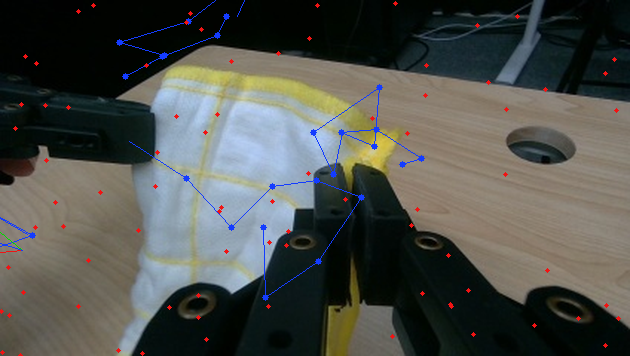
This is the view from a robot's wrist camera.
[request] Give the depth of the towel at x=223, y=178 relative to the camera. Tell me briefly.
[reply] Approximately 5.1 inches.
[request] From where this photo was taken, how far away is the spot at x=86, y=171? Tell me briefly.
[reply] Roughly 14.6 inches.
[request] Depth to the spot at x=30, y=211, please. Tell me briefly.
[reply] About 13.3 inches from the camera.
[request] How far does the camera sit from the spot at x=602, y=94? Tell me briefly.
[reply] The depth is 46.3 inches.
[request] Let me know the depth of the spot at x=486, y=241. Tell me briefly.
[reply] Estimated at 8.6 inches.
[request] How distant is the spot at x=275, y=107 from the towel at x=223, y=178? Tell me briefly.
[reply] It's about 1.4 inches.
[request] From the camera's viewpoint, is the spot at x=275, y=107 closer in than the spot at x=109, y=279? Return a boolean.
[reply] true
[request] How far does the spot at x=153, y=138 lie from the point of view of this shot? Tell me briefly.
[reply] About 5.2 inches from the camera.
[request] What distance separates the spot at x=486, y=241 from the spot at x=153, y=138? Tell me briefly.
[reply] Straight line: 8.3 inches.
